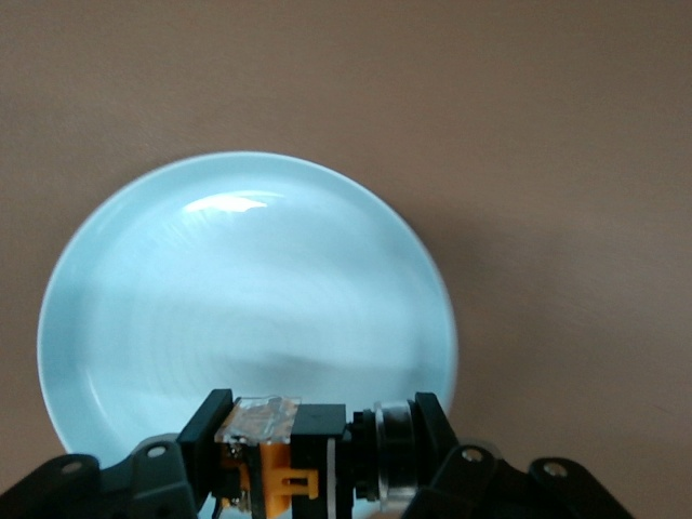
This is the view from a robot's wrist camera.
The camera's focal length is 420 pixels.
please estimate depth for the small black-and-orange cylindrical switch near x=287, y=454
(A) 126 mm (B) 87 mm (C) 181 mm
(A)
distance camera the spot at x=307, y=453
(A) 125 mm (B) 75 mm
(A)
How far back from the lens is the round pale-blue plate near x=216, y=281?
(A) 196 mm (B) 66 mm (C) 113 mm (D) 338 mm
(A)
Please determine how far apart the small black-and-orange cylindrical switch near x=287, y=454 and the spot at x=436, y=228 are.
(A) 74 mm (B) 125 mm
(B)
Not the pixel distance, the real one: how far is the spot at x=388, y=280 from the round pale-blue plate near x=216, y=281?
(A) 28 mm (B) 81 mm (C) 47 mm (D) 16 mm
(B)
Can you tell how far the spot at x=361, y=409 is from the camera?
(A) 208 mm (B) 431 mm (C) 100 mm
(A)
